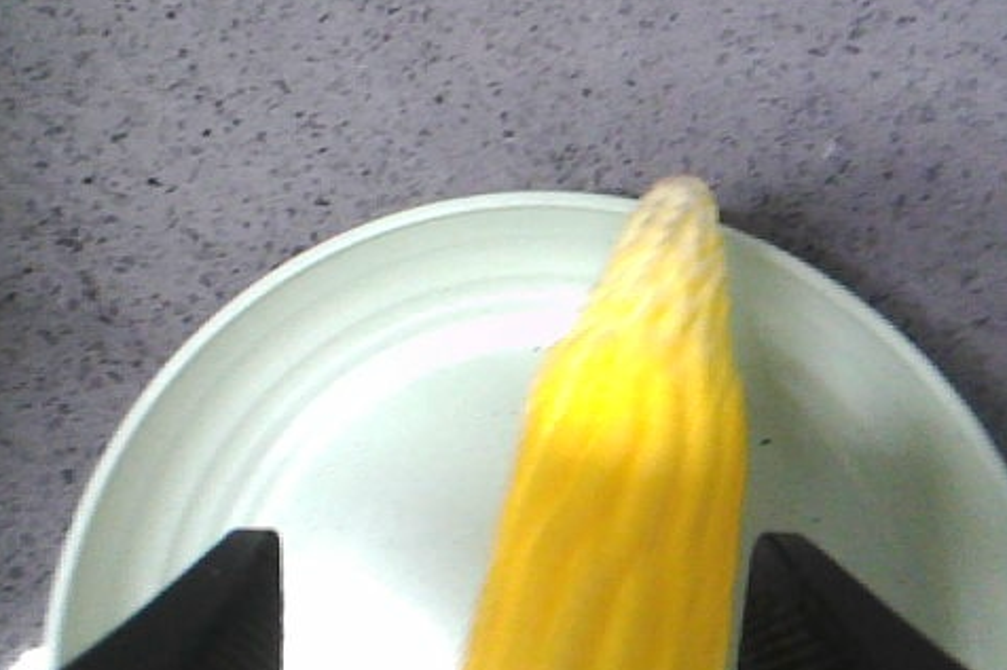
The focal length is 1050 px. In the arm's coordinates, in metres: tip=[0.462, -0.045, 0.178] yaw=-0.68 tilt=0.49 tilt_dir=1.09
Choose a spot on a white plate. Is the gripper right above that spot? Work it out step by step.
White plate: pixel (339, 413)
Spot straight below the gripper: (545, 570)
Offset right in the picture: about -0.049 m
Offset up in the picture: about 0.027 m
Picture right, in the arm's axes = (cos(yaw), sin(yaw)) = (cos(-0.68), sin(-0.68)) = (0.778, -0.629)
Picture up, in the arm's axes = (-sin(yaw), cos(yaw)) = (0.629, 0.778)
Move = offset right * picture right + offset up * picture up = -0.049 * (0.778, -0.629) + 0.027 * (0.629, 0.778) = (-0.021, 0.052) m
New position = tip + move = (0.462, -0.045) + (-0.021, 0.052) = (0.441, 0.007) m
Length of the move = sqrt((-0.021)^2 + 0.052^2) = 0.056 m
Lined up (within 0.02 m)? 0.056 >= 0.02, so no
